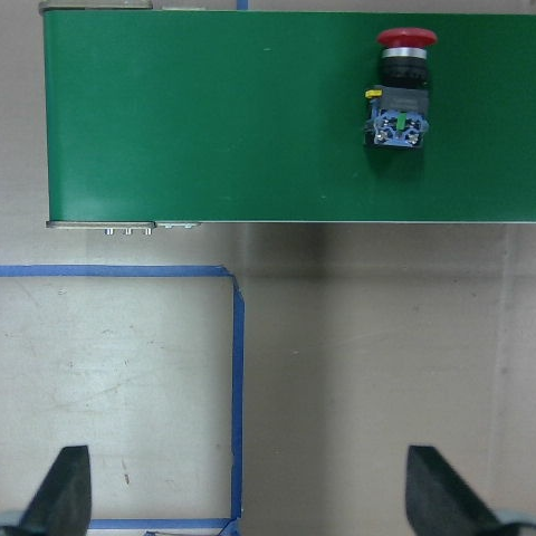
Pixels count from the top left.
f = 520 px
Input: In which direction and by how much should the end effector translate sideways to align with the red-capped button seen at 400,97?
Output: 0.12 metres to the right
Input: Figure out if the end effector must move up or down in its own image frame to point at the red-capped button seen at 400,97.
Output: up
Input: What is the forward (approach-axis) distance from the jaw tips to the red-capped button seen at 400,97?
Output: approximately 0.23 metres
